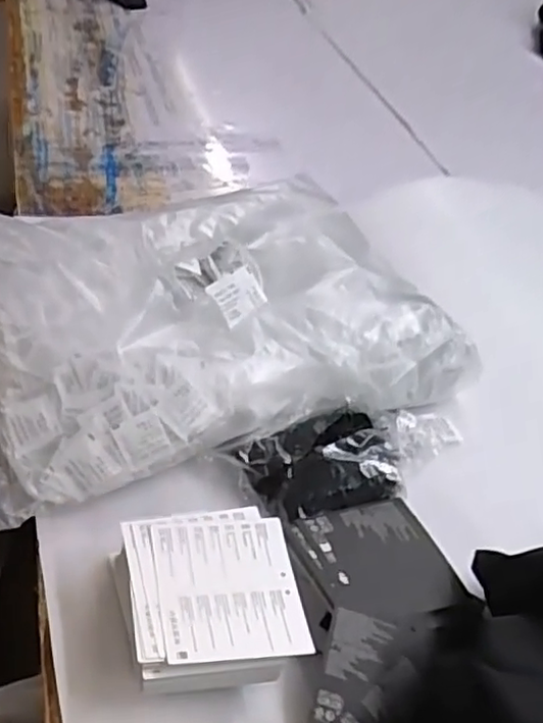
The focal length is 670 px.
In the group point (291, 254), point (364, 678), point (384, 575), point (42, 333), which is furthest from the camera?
point (291, 254)

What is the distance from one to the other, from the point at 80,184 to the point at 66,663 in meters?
0.690

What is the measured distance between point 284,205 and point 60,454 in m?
0.420

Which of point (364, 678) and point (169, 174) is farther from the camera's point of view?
point (169, 174)

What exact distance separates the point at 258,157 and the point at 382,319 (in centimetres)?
48.8

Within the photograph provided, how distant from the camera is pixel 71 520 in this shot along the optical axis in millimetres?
499

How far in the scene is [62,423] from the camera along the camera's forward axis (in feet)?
1.665

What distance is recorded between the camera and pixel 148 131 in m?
1.074

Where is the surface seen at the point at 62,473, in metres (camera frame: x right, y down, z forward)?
(-0.161, 0.086, 0.497)

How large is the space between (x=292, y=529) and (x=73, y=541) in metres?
0.168

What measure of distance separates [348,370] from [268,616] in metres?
0.272

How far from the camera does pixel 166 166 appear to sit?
1003 mm

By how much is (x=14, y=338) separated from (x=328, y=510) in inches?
11.66

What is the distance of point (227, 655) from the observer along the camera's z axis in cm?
37.8

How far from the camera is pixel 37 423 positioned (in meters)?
0.504

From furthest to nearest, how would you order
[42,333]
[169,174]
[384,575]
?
1. [169,174]
2. [42,333]
3. [384,575]

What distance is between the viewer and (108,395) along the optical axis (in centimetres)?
51.6

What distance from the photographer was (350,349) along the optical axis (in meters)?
0.658

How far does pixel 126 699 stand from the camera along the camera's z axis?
1.335ft

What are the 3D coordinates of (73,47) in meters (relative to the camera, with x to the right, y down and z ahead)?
(-0.373, -0.570, 1.316)

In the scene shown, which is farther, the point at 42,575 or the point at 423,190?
the point at 423,190

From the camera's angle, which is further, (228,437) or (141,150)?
(141,150)

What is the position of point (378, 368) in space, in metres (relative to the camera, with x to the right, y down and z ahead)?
(0.092, 0.011, 0.645)
